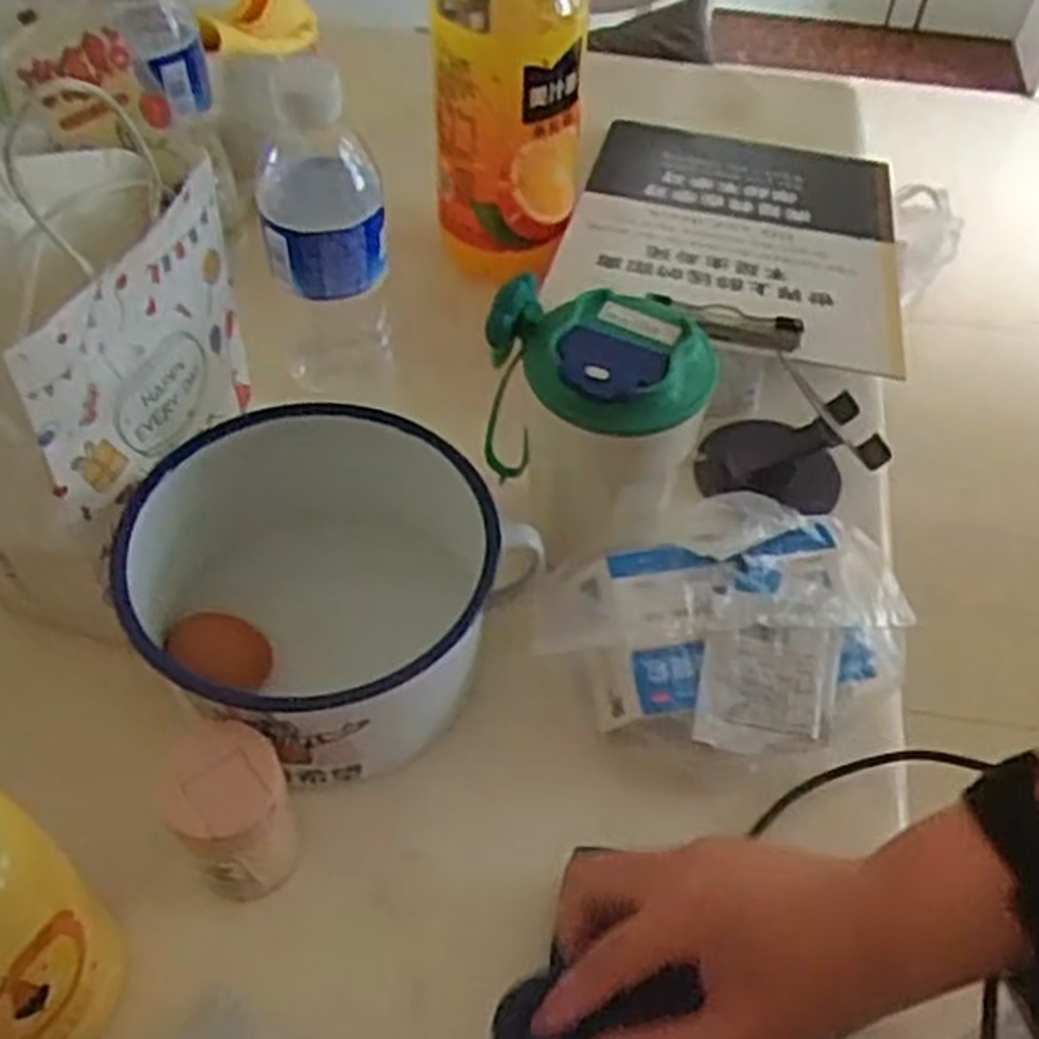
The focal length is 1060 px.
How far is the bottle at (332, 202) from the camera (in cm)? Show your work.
Edge pixels: (303, 55), (339, 390)
Actual size: about 18.2 cm
Apparent size = sqrt((339 - 303)^2 + (390 - 55)^2) = 337 px
Distance from the camera = focal length * actual size / apparent size = 1060 * 18.2 / 337 = 57.2 cm
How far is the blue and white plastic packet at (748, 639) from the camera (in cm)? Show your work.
Edge pixels: (535, 619), (914, 619)
Actual size: about 19.2 cm
Apparent size = 914 - 535 = 379 px
Distance from the camera = focal length * actual size / apparent size = 1060 * 19.2 / 379 = 53.7 cm
